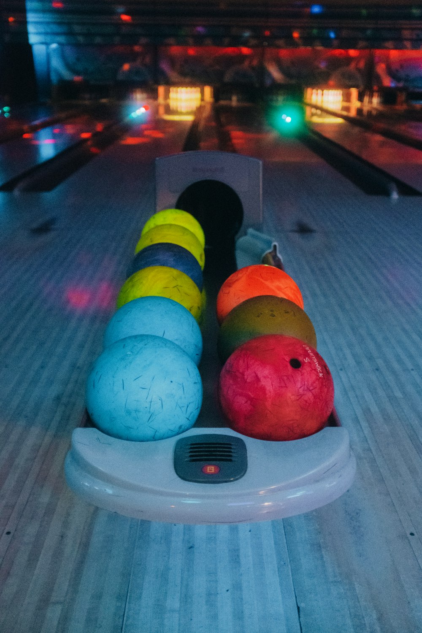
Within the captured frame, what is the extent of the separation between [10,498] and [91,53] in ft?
47.8

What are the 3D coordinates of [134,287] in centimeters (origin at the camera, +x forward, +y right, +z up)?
(187, -25, 10)

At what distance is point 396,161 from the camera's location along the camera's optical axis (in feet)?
20.4

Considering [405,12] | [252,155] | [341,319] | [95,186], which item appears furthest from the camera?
[405,12]

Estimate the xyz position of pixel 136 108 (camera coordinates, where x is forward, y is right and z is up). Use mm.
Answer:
(11859, -1542, 4335)

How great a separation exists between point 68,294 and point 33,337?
1.55 ft

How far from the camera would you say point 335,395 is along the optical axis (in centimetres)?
182

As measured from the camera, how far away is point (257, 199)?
2.88 m

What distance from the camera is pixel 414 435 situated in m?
1.62

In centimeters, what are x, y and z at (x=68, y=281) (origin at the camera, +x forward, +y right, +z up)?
(280, -70, 17)

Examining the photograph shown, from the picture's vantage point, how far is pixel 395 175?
5504 mm

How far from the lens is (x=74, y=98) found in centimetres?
1373

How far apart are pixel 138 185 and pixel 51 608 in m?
4.32

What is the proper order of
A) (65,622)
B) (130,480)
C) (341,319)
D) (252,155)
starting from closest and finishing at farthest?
(65,622) < (130,480) < (341,319) < (252,155)

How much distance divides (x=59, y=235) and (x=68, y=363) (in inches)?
69.8

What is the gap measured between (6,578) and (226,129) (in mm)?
8403

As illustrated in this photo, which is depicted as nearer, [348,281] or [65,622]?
[65,622]

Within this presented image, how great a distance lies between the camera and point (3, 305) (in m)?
2.51

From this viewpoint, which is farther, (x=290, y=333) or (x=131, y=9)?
(x=131, y=9)

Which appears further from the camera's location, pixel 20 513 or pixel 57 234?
pixel 57 234

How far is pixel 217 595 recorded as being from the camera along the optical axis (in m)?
1.11

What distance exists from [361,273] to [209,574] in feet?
6.90

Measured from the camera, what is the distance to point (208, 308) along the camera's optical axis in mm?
2283
